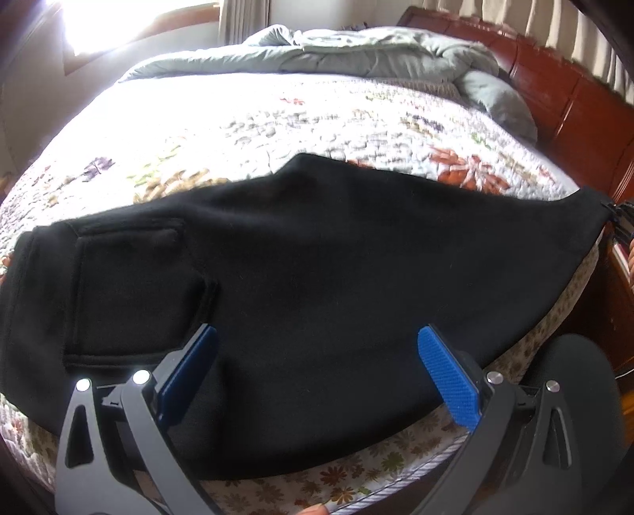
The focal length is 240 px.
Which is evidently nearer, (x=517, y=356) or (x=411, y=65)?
(x=517, y=356)

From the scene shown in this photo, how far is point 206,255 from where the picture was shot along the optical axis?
138 millimetres

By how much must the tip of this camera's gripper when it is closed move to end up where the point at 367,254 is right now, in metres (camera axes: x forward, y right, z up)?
(0.038, 0.035, 0.039)

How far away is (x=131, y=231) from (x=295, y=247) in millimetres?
113

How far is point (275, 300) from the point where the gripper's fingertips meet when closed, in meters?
0.028

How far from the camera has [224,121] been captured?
1.050 feet

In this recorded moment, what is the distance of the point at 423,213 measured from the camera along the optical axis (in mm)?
205

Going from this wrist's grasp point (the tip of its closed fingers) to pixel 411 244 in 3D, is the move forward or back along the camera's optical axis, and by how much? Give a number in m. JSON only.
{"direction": "forward", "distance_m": 0.050}

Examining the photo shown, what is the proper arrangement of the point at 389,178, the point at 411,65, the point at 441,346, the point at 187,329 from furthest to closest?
the point at 411,65 > the point at 389,178 > the point at 187,329 > the point at 441,346

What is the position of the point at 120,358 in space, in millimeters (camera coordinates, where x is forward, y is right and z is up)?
(90, -106, -53)

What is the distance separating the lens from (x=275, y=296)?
0.454 feet

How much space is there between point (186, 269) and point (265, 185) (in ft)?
0.303

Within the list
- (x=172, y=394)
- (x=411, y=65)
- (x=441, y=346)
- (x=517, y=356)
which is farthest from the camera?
(x=411, y=65)

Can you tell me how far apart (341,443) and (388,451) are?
1.24 inches

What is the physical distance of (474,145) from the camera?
370mm

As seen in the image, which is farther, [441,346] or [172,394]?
[441,346]

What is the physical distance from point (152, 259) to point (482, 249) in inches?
10.42

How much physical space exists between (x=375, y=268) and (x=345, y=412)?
9.5 cm

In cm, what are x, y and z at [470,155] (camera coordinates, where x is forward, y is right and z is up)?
(32.9, 26.0, 18.0)

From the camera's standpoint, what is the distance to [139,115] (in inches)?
16.52

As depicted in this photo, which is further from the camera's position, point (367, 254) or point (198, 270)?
point (367, 254)

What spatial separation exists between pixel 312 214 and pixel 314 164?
0.190 ft

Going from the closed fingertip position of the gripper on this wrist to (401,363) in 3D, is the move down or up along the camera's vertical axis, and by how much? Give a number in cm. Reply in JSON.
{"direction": "down", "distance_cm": 2.4}

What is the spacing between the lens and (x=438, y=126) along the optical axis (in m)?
0.405

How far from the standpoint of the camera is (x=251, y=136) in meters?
0.282

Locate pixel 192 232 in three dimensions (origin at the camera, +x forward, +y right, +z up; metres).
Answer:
(0.141, -0.081, 0.018)

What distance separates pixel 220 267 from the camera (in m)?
0.138
